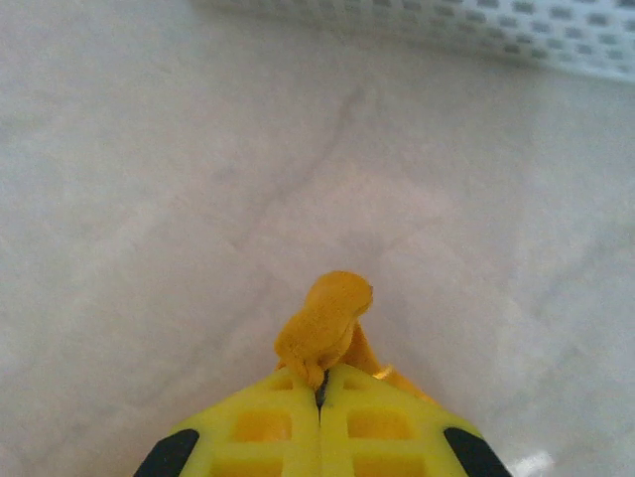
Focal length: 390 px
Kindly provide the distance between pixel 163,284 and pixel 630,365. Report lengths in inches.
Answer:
8.3
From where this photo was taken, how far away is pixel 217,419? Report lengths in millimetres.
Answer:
67
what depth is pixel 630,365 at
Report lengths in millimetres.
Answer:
166
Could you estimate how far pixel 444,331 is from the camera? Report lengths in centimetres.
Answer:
17.3
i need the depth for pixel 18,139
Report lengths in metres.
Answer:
0.196
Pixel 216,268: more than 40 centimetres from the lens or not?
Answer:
No
